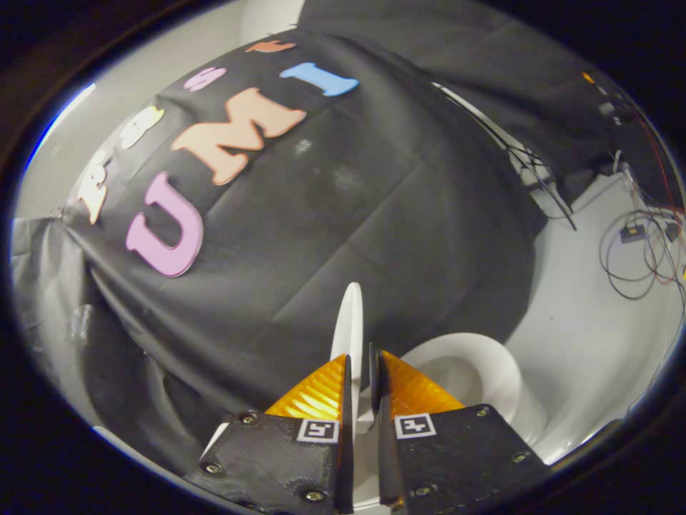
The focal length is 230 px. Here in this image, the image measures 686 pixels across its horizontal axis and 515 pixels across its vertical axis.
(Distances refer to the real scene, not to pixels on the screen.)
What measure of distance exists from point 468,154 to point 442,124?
0.145 metres

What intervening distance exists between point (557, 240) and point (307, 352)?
1.012m

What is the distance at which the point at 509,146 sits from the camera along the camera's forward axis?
650mm

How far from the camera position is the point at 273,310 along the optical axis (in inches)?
23.97

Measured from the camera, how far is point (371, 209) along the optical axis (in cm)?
60.3

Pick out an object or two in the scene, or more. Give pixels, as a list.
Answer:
- pale floor [583, 336]
- toilet lid [349, 322]
- open bowl [469, 372]

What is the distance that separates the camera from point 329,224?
60.2 cm

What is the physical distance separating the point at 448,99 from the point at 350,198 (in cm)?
64.4

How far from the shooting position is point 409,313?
0.614 m

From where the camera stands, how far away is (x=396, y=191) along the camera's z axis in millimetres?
602

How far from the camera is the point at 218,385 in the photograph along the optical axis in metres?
0.542

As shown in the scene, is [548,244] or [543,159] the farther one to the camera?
[548,244]

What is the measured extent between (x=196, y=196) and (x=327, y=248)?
1.411ft

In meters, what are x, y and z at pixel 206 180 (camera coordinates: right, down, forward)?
(-0.397, -0.257, 0.563)

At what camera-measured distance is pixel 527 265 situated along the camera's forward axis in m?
0.635

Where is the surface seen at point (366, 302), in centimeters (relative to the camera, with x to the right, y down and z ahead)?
(6.3, 13.6, 61.1)
